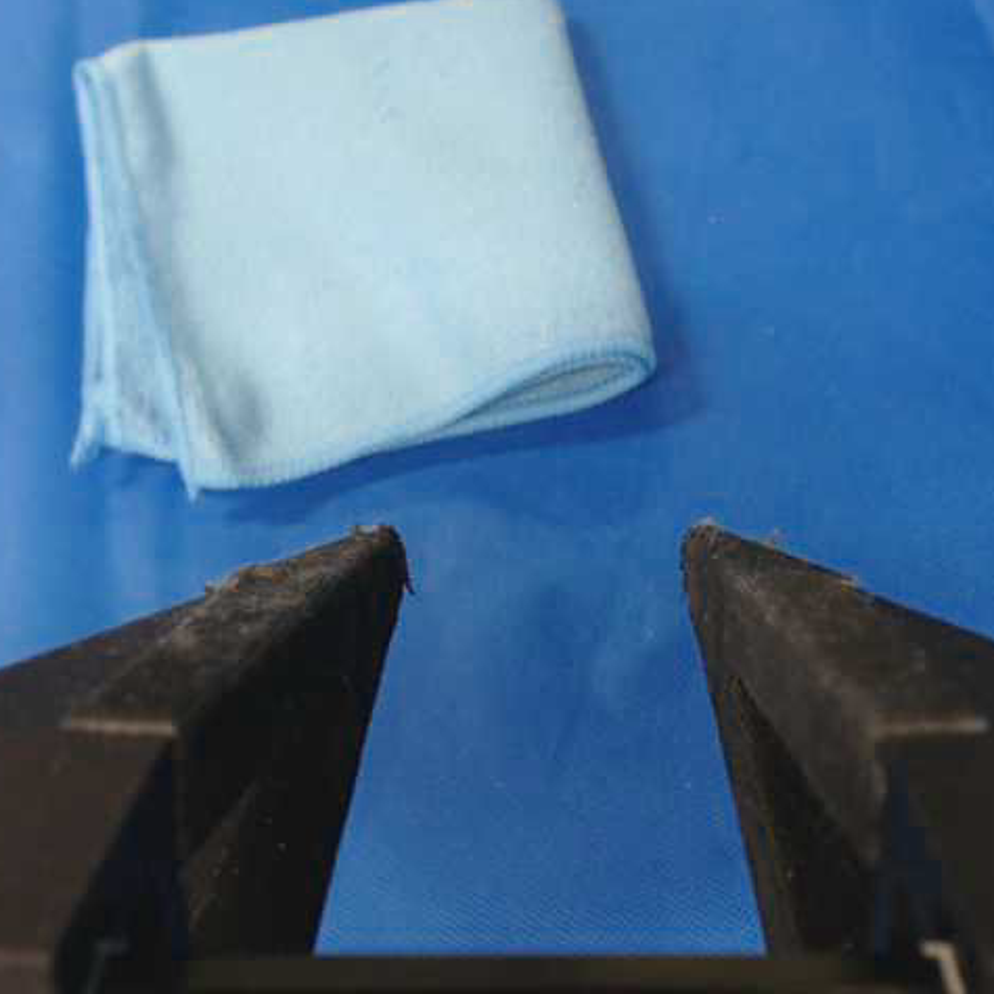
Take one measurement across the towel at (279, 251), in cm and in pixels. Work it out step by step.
Physical span ≈ 15.0 cm
Edges: (84, 280), (616, 203)
Span in pixels = √((616 - 84)² + (280 - 203)²) = 538 px
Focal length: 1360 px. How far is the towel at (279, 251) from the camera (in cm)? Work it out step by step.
Distance = focal length × physical span / span in pixels = 1360 × 15.0 / 538 = 37.9 cm
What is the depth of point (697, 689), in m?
0.32
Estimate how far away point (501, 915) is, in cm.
29.5
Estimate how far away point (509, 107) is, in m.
0.39
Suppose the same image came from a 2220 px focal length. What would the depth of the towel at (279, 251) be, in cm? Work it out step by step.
Distance = focal length × physical span / span in pixels = 2220 × 15.0 / 538 = 61.9 cm
